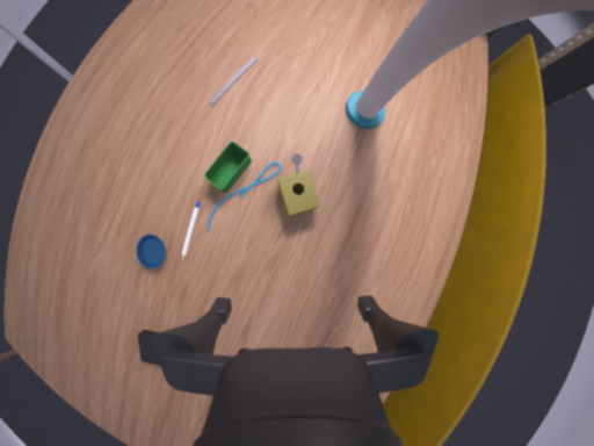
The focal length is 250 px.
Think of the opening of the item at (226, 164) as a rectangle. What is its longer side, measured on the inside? about 8 cm
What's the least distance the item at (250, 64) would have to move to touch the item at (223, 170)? about 12 cm
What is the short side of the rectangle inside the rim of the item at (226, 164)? about 4 cm
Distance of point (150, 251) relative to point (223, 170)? about 23 cm
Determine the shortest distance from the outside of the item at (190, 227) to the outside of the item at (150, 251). about 3 cm
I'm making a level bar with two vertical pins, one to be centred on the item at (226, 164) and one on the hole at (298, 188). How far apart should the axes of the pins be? about 14 cm
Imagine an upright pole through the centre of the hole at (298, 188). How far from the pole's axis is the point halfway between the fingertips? about 12 cm
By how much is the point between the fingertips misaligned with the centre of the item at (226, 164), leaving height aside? about 20 cm
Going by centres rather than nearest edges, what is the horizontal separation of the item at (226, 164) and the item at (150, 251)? about 23 cm
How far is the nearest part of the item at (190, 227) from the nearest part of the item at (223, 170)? about 4 cm
